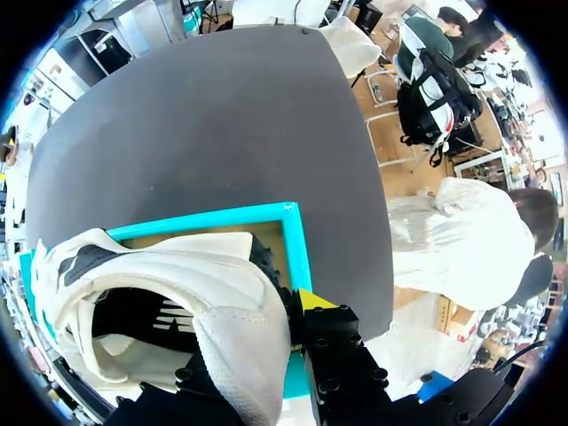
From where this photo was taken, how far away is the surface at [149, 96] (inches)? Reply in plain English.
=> The distance from the camera to the surface at [149, 96] is 13.0 in.
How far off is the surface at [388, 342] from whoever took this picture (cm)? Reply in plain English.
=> The surface at [388, 342] is at a depth of 113.5 cm.
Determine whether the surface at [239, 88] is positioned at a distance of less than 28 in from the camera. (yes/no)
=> yes
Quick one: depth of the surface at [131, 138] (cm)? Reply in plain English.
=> The estimated depth of the surface at [131, 138] from the camera is 32.0 cm.
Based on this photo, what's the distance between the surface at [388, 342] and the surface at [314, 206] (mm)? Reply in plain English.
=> Straight-line distance, the surface at [388, 342] to the surface at [314, 206]: 1565 mm.
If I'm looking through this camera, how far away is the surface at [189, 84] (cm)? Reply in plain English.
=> In camera coordinates, the surface at [189, 84] has a depth of 34.3 cm.
